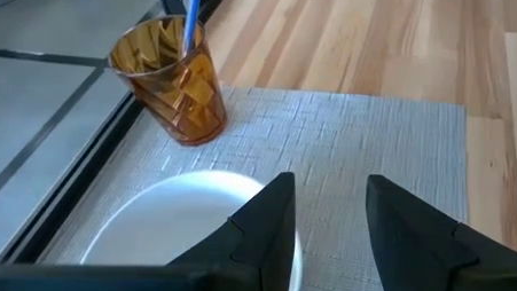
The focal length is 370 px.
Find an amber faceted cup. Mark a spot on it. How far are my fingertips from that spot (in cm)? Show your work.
Where the fingertips would meet: pixel (337, 194), depth: about 11.0 cm
Amber faceted cup: pixel (169, 76), depth: about 32.3 cm
Forward = object depth - fingertip depth = 32.3 - 11.0 = 21.3 cm
Right of the fingertips: about -12.7 cm
Down from the fingertips: about -6.6 cm
Distance = sqrt(forward^2 + right^2 + down^2) = sqrt(21.3^2 + (-12.7)^2 + (-6.6)^2) = 25.7 cm
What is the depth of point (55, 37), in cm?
245.9
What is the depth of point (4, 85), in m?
2.178
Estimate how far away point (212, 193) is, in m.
0.289
